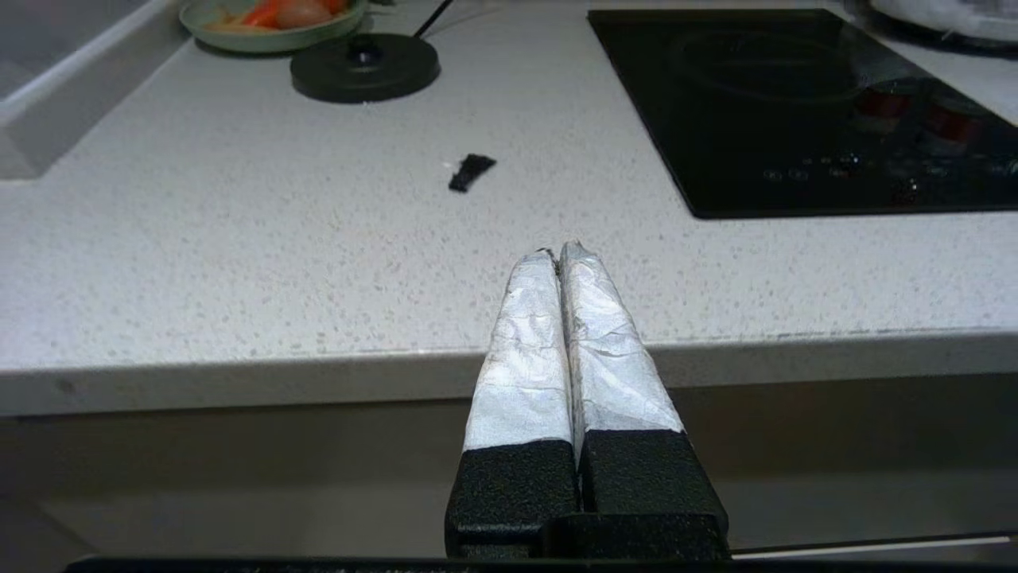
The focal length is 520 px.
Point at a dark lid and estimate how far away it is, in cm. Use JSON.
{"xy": [359, 68], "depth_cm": 46.9}
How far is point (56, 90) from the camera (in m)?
0.39
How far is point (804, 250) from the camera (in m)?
0.32
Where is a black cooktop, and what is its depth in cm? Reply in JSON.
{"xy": [804, 126], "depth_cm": 42.2}
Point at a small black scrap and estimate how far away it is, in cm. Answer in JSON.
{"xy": [475, 164], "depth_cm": 38.1}
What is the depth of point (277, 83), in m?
0.48
